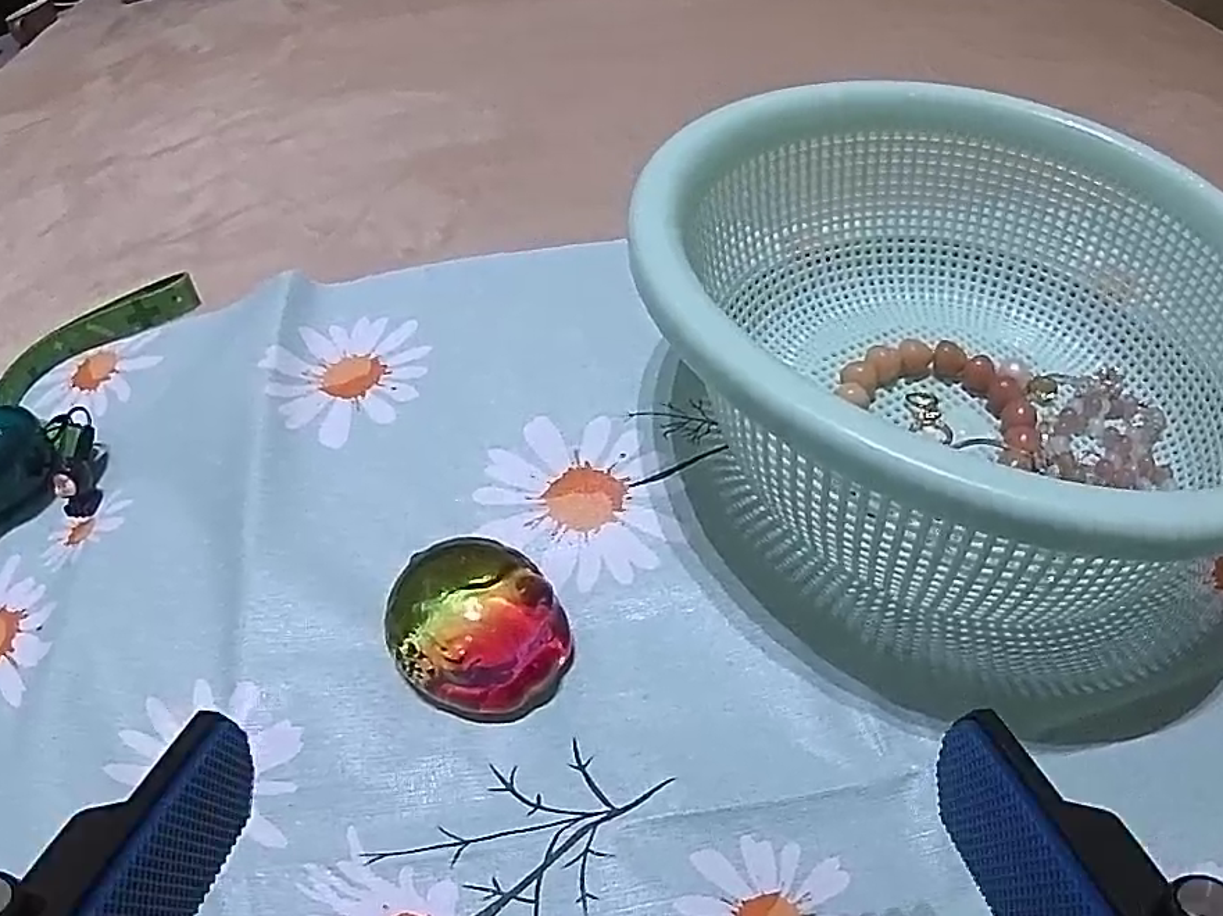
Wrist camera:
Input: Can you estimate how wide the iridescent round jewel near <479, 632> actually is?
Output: 0.042m.
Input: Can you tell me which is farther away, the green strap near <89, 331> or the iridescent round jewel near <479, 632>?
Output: The green strap.
